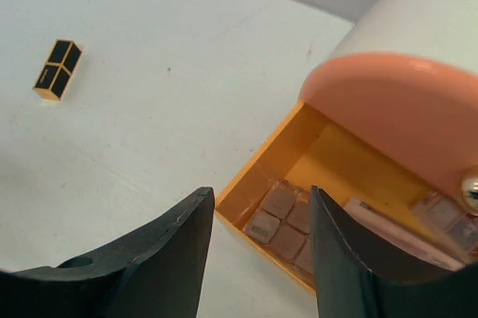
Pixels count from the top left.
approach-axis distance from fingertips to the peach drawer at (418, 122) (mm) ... 56
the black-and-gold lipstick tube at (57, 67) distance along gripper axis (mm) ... 278
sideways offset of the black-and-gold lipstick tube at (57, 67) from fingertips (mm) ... left: 258
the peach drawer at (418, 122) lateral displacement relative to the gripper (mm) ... right: 81
